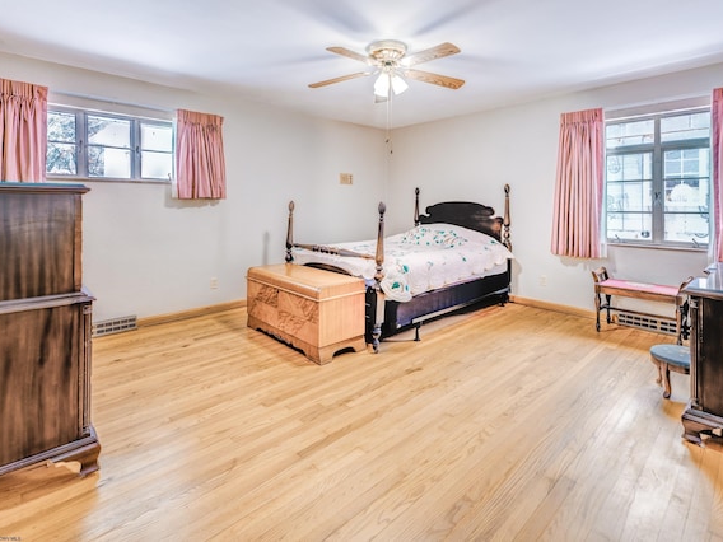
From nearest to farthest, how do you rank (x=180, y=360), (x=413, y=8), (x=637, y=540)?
(x=637, y=540), (x=413, y=8), (x=180, y=360)

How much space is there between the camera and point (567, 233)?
4340 millimetres

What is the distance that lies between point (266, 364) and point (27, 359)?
162cm

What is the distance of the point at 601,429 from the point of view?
2142mm

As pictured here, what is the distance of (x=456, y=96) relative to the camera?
14.6 feet

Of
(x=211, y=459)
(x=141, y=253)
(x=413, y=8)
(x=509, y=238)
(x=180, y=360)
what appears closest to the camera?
(x=211, y=459)

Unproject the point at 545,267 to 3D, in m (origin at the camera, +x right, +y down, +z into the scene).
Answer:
(2.15, -0.04, 4.69)

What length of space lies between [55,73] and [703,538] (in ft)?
16.7

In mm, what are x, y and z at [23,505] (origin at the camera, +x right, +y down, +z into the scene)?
(-1303, 907, 1615)

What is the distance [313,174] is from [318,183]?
137 mm

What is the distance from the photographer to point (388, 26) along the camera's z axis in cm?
278

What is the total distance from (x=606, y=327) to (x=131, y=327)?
4644 mm

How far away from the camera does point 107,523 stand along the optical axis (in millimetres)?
1515

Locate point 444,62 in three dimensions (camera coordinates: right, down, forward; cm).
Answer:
(72, -179, 348)

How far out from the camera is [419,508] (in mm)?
1581

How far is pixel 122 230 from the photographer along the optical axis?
397cm

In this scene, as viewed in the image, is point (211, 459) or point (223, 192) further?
point (223, 192)

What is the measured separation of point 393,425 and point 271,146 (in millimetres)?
3829

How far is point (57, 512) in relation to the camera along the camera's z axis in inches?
62.0

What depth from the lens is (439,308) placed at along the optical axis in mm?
3995

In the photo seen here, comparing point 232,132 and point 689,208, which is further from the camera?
point 232,132

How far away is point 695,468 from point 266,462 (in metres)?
1.93

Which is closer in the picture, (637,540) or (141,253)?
(637,540)
